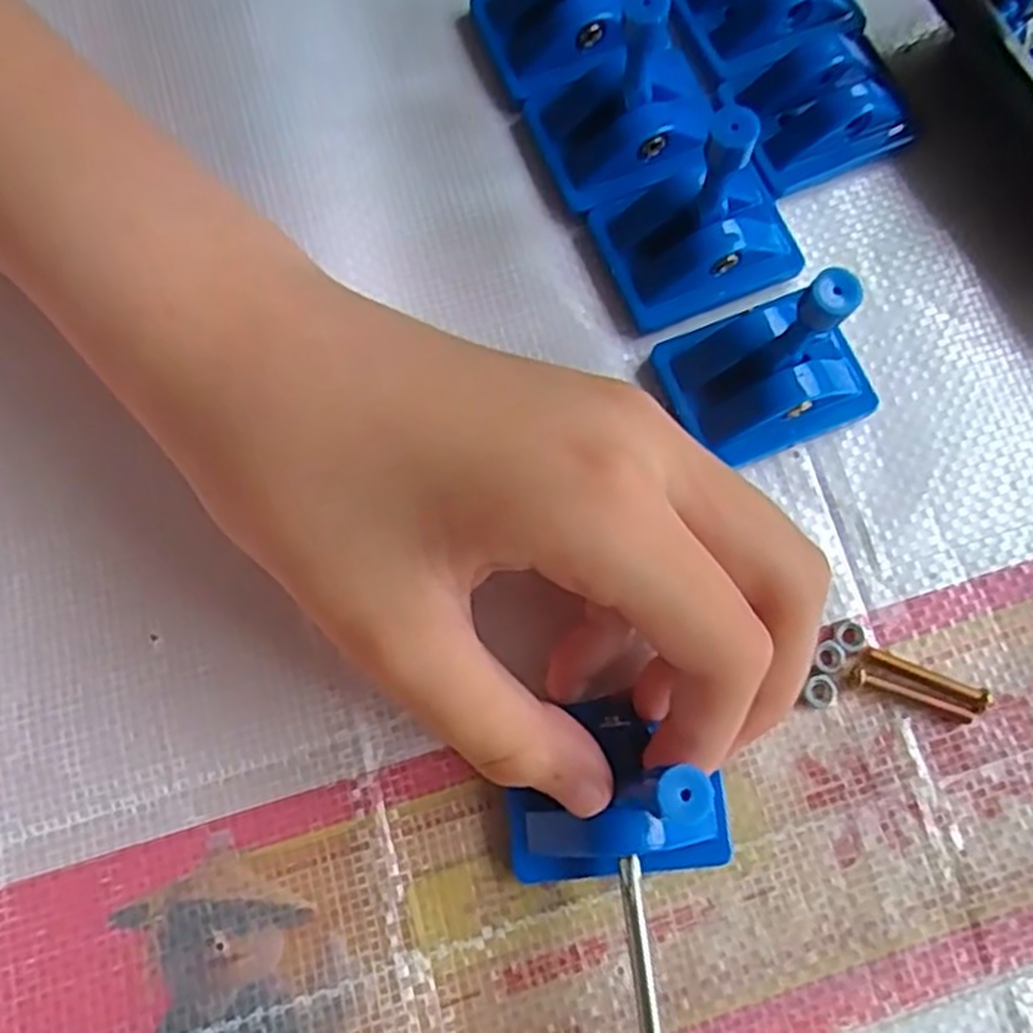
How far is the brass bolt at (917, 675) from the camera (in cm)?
18.6
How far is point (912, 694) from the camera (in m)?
0.182
